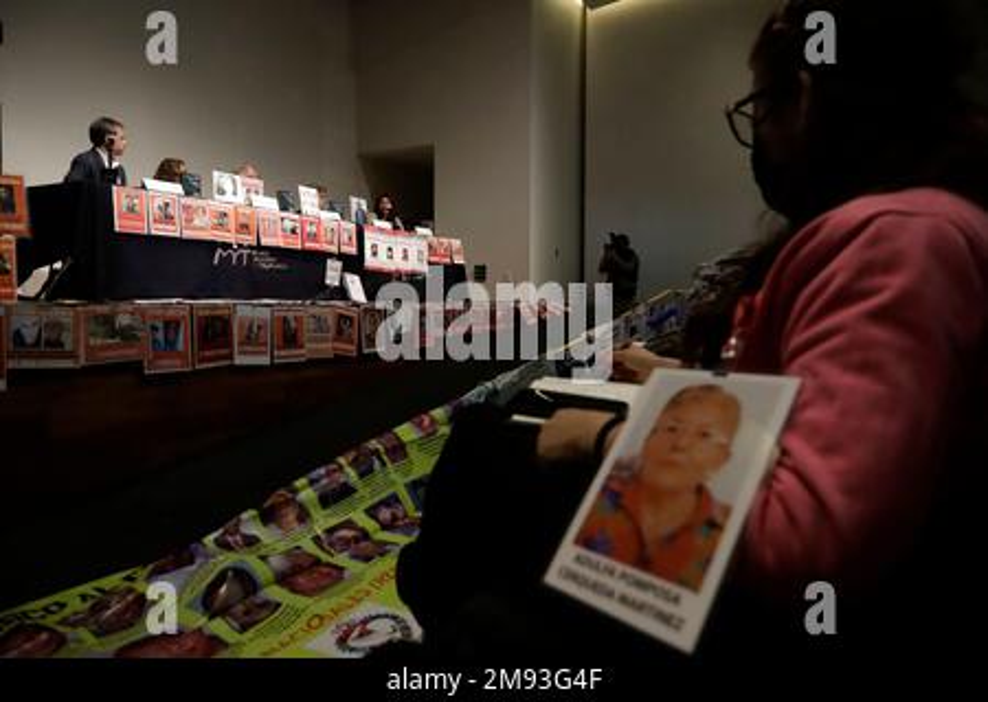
Estimate the real-world distance between the face mask seen at (771, 178) and the missing person photo placard seen at (672, 501). [cm]

46.7 cm

Kindly provide the distance between the spot at (929, 143) and the spot at (835, 58). [cm]

14.8 cm

Which is farther away in this picture, the face mask or the spot at (910, 306)?

the face mask

Can you tell how far the missing person photo placard seen at (672, 501) is from the camera (cm)?

89.8 cm

distance camera the spot at (929, 143)
[cm]

99.5 cm

